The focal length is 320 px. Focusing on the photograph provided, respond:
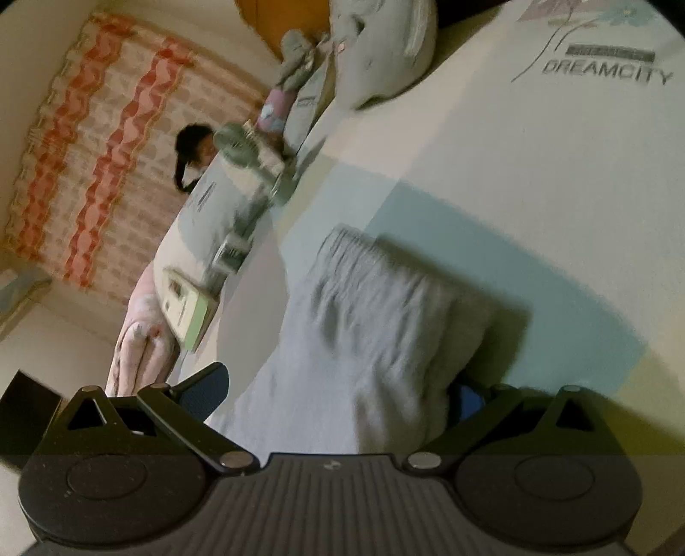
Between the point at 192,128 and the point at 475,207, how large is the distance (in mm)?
1395

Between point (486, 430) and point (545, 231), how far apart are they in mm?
104

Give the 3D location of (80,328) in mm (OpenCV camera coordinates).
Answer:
(-2337, 306, 2228)

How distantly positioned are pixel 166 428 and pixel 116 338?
123.92 inches

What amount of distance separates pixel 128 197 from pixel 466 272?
2.728 meters

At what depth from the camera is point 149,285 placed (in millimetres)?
1140

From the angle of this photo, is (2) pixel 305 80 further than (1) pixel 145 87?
No

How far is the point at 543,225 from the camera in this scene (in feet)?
0.407

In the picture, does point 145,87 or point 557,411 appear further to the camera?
point 145,87

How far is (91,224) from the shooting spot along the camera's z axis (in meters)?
2.096

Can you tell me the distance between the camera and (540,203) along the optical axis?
129 millimetres

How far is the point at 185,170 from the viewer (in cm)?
126.4

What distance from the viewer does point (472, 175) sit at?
0.603 feet

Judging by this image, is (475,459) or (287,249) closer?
(475,459)

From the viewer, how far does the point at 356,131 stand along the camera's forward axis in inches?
17.40

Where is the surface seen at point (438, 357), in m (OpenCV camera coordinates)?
(0.039, 0.024, 0.115)

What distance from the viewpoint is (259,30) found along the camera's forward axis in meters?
1.077
